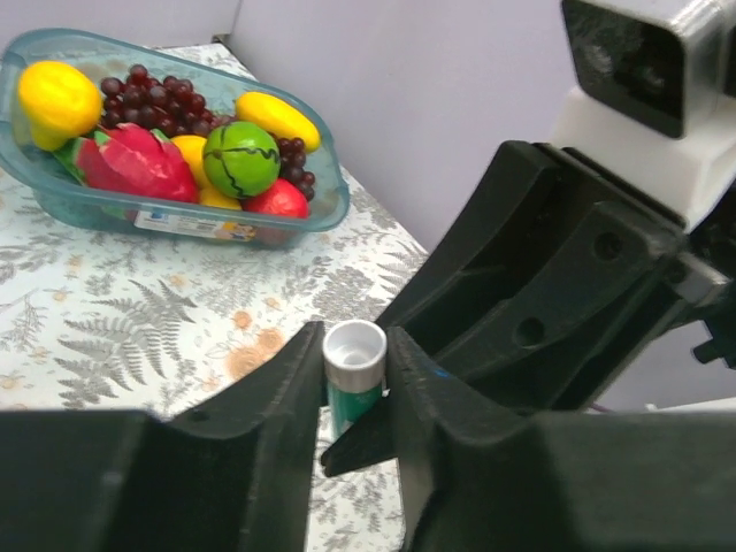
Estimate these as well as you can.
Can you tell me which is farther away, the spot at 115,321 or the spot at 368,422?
spot at 115,321
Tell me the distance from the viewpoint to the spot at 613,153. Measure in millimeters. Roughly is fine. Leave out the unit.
146
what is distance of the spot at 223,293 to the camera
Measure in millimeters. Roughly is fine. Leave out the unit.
506
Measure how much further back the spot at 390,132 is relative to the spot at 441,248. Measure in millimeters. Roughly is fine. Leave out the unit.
552
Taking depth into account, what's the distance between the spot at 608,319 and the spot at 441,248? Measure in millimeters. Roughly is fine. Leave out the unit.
59
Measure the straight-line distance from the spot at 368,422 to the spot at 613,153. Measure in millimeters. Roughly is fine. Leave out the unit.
119
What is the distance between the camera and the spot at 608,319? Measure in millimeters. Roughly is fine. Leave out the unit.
136
